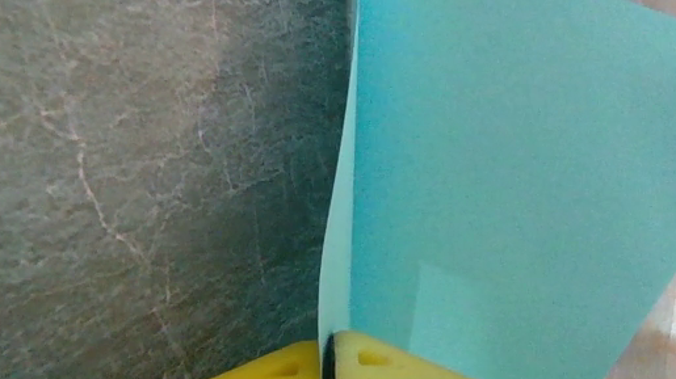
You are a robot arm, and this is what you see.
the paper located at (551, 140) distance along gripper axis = 4 cm.
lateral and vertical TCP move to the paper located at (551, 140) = Right 5 cm; up 3 cm.
